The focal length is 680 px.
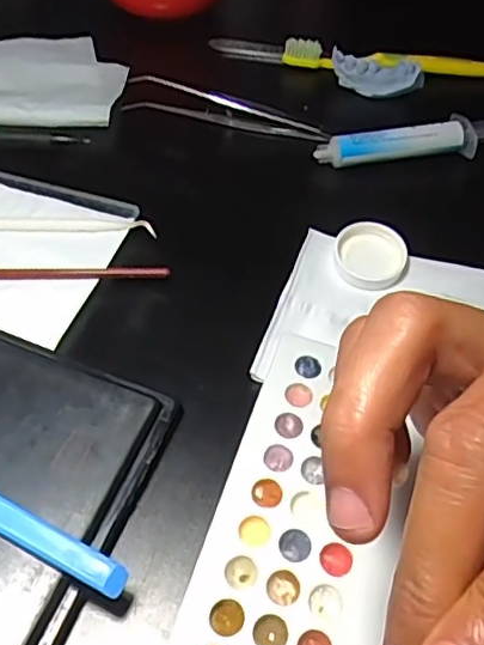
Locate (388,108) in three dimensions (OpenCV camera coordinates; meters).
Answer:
(0.092, -0.134, 0.417)

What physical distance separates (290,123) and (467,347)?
24.8 centimetres

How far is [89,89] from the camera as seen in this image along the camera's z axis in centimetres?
39.4

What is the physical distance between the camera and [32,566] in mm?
213

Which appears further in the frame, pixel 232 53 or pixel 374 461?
pixel 232 53

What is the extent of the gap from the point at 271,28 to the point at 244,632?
54.2cm

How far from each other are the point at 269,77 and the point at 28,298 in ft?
0.787

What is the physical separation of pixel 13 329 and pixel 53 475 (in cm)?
7.1

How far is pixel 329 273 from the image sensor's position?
12.15 inches

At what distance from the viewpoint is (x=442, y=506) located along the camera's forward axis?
0.456 ft

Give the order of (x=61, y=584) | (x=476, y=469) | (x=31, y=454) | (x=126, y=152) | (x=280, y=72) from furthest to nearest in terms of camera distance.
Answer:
(x=280, y=72), (x=126, y=152), (x=31, y=454), (x=61, y=584), (x=476, y=469)

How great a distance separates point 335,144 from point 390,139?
30 millimetres

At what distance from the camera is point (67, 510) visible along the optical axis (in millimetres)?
226

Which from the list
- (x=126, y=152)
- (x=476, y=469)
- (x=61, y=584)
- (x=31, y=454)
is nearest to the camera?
(x=476, y=469)

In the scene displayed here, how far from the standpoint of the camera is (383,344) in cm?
14.8

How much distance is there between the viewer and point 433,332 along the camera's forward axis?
0.150 metres

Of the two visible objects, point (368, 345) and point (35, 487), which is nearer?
point (368, 345)

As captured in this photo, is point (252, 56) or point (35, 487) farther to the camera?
point (252, 56)

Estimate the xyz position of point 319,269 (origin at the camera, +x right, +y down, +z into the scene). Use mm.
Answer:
(36, -24, 309)

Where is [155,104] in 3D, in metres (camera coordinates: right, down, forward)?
(-0.050, -0.126, 0.387)

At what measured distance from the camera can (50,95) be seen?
0.391 m

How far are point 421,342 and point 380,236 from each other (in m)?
0.177

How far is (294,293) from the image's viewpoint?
29.9 cm
